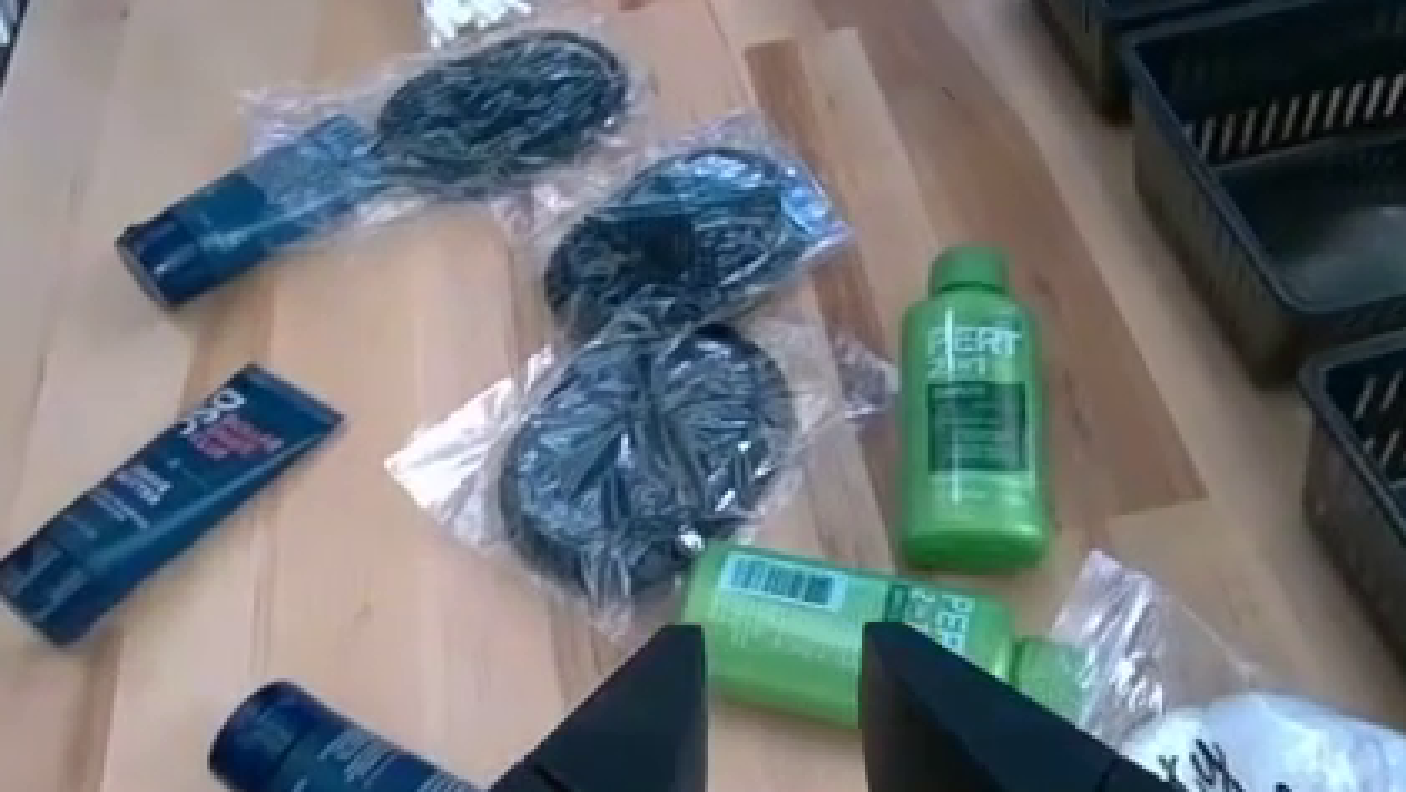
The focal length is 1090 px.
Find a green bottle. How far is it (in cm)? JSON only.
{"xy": [976, 522], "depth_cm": 27.2}
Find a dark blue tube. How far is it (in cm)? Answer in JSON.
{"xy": [278, 202], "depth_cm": 38.1}
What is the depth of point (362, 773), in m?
0.256
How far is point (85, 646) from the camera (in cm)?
31.0
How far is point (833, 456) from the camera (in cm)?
31.6
